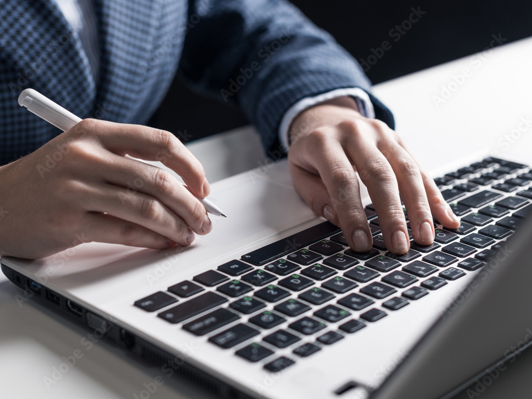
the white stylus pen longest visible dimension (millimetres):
145
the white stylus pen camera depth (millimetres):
535
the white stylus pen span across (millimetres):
9
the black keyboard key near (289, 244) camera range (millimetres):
512
